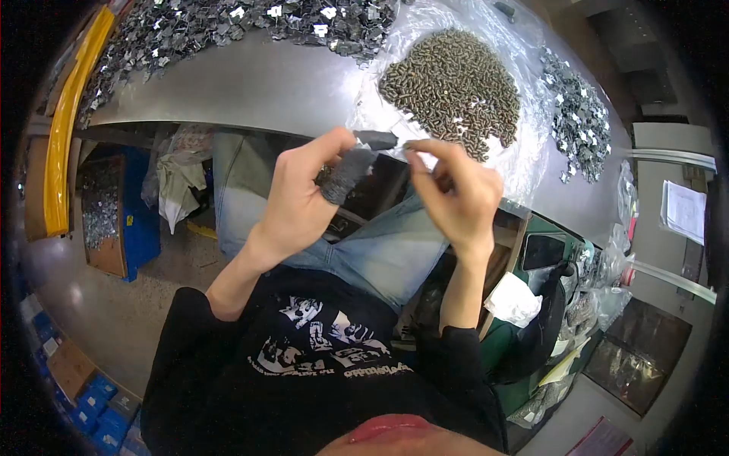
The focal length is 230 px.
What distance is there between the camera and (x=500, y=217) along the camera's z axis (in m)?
0.517

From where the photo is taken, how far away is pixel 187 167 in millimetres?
516

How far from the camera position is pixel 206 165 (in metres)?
0.559

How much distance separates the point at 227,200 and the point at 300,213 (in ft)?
1.031

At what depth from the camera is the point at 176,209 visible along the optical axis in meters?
0.486

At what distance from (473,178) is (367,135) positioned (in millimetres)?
103

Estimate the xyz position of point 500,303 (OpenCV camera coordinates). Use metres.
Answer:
(0.258, 0.136, 0.387)

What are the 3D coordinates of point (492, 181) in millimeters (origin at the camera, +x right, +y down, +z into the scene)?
(112, -47, 184)

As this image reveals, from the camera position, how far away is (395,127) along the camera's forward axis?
0.931 ft

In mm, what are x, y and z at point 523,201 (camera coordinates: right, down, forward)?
(275, -57, 343)

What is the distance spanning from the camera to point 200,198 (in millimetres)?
601

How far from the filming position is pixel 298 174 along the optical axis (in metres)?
0.178

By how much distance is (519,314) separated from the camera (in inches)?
15.13

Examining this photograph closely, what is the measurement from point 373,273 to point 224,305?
12.30 inches

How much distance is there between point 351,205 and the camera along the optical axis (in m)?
1.084
